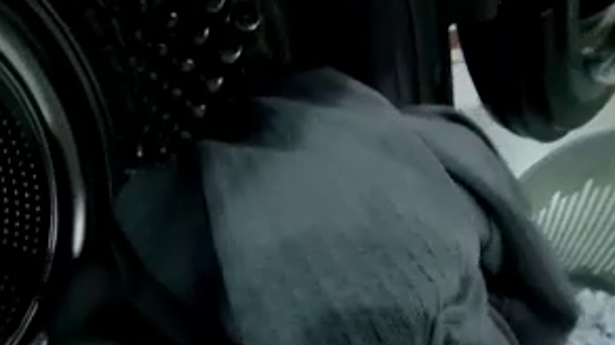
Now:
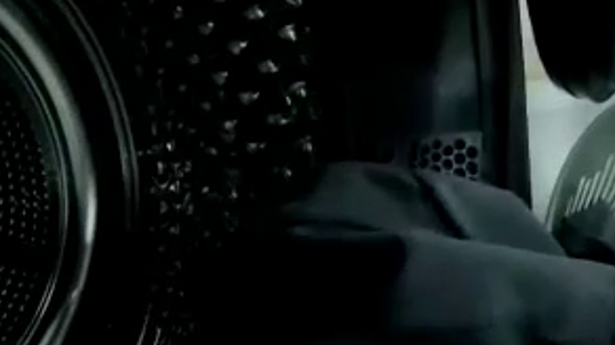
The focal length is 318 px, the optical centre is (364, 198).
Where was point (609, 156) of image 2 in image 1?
[555, 193]
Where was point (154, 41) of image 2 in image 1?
[141, 71]
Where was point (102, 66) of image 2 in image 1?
[93, 89]
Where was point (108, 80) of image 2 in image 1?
[98, 103]
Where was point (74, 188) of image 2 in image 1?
[64, 202]
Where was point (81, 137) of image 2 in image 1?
[72, 156]
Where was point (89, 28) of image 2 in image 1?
[81, 53]
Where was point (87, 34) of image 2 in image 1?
[79, 59]
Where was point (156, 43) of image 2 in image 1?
[143, 73]
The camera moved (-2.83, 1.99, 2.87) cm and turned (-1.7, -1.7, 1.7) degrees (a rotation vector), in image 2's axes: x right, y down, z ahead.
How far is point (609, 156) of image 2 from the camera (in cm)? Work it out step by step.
Same point in image 1: (555, 193)
Lens distortion: too large to triangulate
Depth ≈ 24.5 cm
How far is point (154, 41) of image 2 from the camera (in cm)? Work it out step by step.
Same point in image 1: (141, 71)
Lens distortion: too large to triangulate
Depth ≈ 28.6 cm
